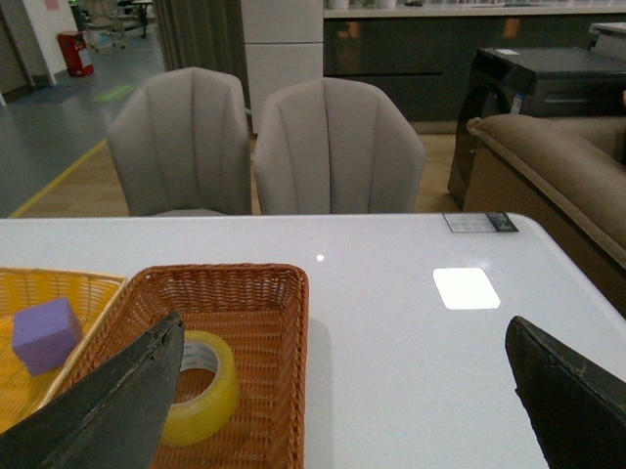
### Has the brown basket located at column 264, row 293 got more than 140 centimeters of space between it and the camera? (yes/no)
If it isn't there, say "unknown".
no

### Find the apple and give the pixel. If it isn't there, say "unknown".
unknown

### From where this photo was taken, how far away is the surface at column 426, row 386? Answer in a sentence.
Seen from the camera, the surface at column 426, row 386 lies at a depth of 48.0 centimeters.

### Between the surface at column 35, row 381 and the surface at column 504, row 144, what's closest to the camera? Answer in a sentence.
Between the surface at column 504, row 144 and the surface at column 35, row 381, the nearer to the camera turns out to be the surface at column 35, row 381.

